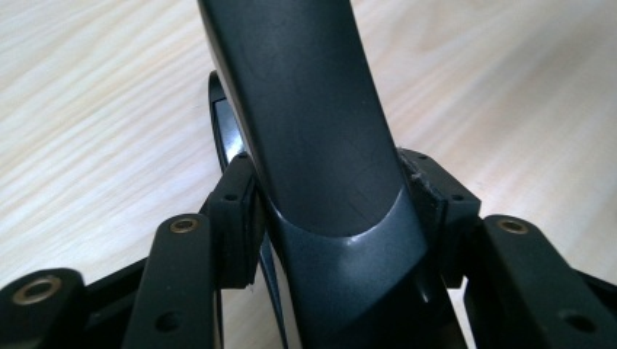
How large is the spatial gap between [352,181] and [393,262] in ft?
0.07

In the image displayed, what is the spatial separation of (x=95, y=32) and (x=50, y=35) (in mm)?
22

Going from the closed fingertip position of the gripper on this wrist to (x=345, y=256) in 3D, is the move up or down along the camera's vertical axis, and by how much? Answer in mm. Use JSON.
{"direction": "down", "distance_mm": 18}

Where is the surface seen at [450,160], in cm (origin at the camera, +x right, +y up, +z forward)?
(7.8, 0.8, 17.3)

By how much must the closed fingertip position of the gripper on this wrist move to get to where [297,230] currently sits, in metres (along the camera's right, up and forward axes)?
(-0.013, -0.012, -0.032)

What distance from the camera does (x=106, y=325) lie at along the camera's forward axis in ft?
0.20

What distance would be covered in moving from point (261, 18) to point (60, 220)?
0.436ft

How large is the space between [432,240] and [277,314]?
0.261ft

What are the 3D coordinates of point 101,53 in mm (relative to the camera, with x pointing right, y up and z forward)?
(-112, 66, 169)

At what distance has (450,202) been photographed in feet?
0.25

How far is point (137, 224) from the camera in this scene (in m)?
0.14

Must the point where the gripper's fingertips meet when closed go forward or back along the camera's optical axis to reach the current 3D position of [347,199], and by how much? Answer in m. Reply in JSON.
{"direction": "back", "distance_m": 0.031}

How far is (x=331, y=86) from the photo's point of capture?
81 mm

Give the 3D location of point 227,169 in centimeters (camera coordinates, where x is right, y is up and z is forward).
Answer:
(-2.5, 0.2, 9.7)

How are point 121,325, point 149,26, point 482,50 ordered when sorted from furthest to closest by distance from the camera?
point 482,50
point 149,26
point 121,325

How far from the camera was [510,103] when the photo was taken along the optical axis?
0.19 meters

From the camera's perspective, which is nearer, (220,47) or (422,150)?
(220,47)

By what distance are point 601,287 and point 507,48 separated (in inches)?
7.36

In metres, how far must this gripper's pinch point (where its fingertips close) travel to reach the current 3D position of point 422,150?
0.08

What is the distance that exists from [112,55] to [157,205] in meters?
0.09

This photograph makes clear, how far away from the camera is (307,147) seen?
0.08 meters

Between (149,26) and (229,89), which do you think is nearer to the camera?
(229,89)

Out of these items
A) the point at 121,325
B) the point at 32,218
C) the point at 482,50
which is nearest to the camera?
the point at 121,325

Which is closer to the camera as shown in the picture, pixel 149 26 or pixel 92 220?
pixel 92 220

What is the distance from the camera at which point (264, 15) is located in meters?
0.08

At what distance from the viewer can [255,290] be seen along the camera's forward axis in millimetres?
142

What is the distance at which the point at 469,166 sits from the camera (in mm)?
174
